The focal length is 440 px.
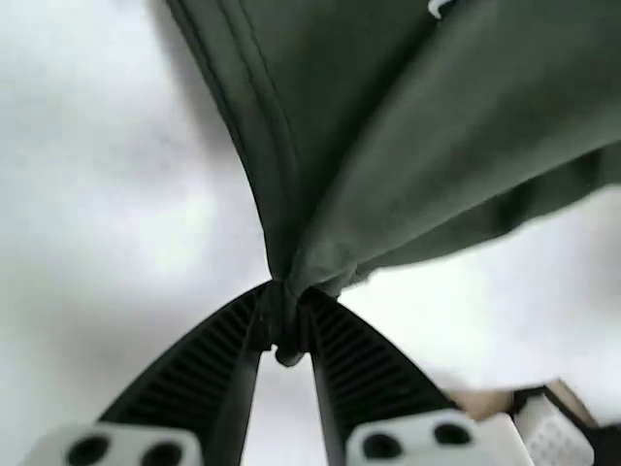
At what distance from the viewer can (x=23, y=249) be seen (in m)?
0.211

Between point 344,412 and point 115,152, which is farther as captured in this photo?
point 115,152

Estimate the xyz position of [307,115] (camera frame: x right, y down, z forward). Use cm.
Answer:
(-0.1, -4.7, 17.6)

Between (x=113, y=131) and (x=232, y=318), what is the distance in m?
0.117

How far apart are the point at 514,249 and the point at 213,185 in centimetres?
14.8

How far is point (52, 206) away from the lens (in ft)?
0.662

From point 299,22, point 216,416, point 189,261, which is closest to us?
point 216,416

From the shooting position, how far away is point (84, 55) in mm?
175

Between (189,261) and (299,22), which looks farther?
(189,261)

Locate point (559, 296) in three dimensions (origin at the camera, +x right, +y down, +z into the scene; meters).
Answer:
(0.129, 0.033, 0.228)

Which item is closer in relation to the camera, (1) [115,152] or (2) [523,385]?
(1) [115,152]

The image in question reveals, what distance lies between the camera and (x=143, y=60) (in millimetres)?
176

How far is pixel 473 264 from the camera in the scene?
219 mm

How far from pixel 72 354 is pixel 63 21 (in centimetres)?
16.6

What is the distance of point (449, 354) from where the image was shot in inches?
9.55

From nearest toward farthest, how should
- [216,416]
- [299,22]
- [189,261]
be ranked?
[216,416], [299,22], [189,261]

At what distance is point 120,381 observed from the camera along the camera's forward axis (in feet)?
0.806

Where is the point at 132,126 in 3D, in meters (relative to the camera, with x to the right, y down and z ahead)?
(-0.076, -0.045, 0.187)

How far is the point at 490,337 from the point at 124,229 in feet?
0.645

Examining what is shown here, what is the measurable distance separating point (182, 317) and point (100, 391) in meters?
0.072

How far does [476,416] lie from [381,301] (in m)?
0.104

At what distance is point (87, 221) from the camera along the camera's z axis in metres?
0.205

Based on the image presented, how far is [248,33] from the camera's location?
164mm
